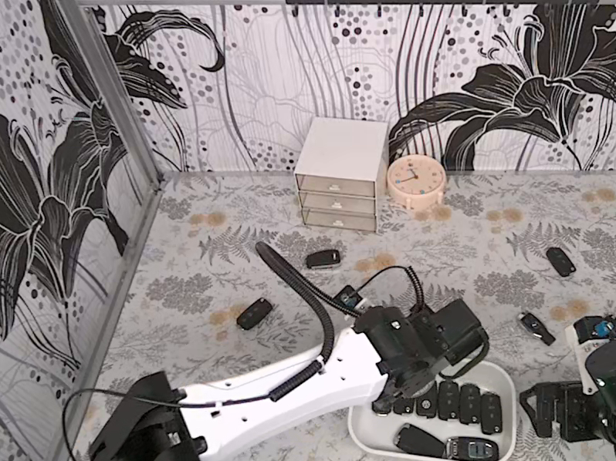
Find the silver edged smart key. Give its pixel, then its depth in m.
(467, 448), 0.845 m
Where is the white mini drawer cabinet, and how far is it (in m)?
(340, 168), 1.050 m
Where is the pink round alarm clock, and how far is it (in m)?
(413, 183), 1.186 m
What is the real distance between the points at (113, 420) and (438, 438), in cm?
52.6
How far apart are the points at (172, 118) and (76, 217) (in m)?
0.28
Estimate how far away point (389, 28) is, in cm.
101.3
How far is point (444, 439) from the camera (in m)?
0.86
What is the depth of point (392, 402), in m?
0.71
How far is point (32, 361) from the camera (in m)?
0.87
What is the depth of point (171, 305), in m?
1.03
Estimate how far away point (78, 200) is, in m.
1.00
